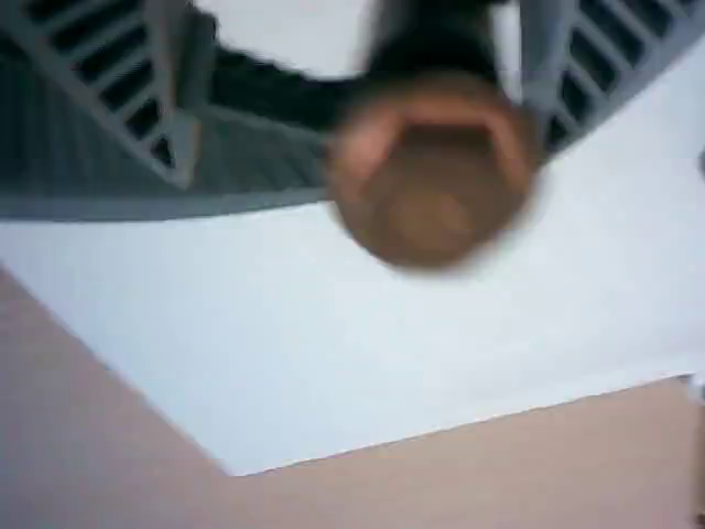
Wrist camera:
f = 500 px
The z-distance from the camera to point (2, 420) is 23 cm.
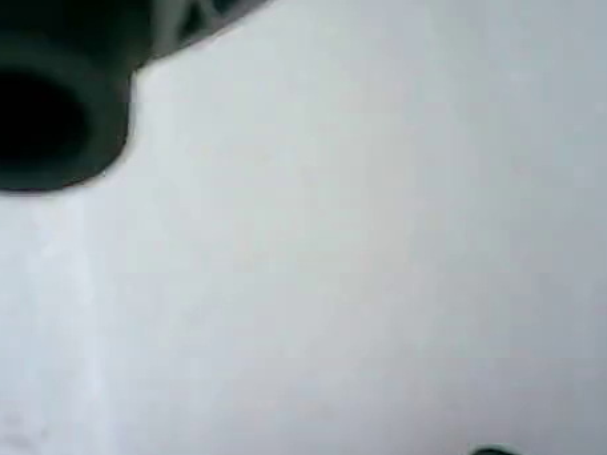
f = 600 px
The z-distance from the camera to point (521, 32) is 21 cm.
